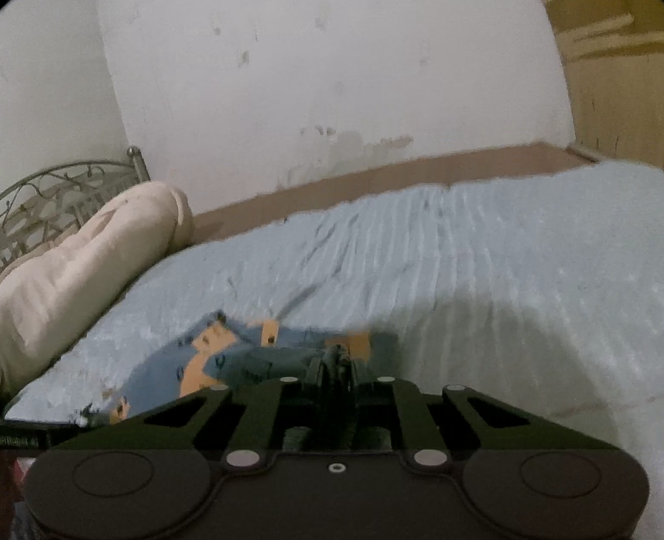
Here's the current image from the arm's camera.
Tell me how far it is between the spot at pixel (539, 114) and the spot at pixel (464, 210). (Unit: inches) No need to be exact. Spell it out.
Answer:
Forty-three inches.
How far is it from the spot at pixel (244, 500) over to the spot at pixel (295, 30) (inches)? No need to be exact. Spell it out.
Answer:
Sixty-two inches.
The spot at pixel (586, 426) — depth (inches)? No need to be exact. Spell it out.
Answer:
Five inches.
What's the depth to the spot at pixel (464, 210) (inches)? No need to be exact. Spell it out.
Answer:
Seventeen inches.
What's the z-distance of the spot at pixel (295, 30) from the camera (inches)? No need to be exact. Spell it out.
Answer:
Forty-five inches.
